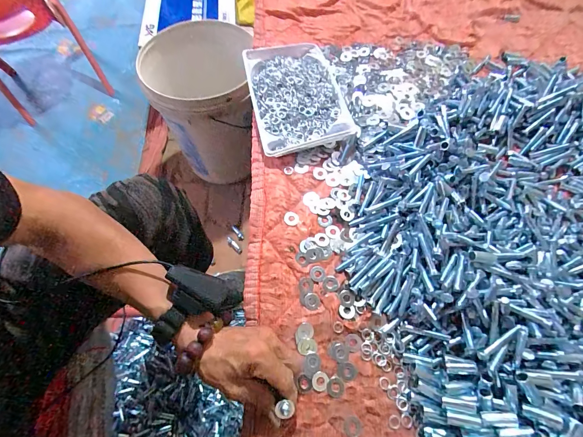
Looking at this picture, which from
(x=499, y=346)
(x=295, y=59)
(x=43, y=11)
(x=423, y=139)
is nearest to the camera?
(x=499, y=346)

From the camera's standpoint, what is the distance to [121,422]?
678mm

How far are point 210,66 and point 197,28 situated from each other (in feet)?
0.277

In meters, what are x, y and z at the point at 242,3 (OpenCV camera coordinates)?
(-0.179, -0.784, 1.109)

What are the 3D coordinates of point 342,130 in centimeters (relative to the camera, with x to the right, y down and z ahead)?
(8.1, -13.9, 48.0)

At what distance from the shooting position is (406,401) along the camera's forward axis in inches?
14.30

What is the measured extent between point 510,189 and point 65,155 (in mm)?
1231

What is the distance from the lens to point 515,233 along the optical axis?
0.421 metres

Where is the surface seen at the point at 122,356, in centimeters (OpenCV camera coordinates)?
(-41.3, 33.7, 74.1)

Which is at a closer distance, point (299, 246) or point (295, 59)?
point (299, 246)

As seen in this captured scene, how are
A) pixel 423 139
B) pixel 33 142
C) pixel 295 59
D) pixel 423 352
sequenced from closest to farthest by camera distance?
pixel 423 352
pixel 423 139
pixel 295 59
pixel 33 142

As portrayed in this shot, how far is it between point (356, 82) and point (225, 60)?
1.252 ft

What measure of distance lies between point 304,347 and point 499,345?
0.728 feet

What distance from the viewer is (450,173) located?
0.437 m

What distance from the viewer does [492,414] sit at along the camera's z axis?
0.322 m

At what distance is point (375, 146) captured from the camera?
480 millimetres

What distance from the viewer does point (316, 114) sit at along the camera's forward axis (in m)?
0.509

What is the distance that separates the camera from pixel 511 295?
14.26 inches

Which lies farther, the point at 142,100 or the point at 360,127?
the point at 142,100

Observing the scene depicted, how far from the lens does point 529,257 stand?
39.1 centimetres

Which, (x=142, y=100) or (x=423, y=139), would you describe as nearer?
(x=423, y=139)

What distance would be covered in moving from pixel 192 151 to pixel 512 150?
2.377 ft

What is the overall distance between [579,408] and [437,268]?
187 mm
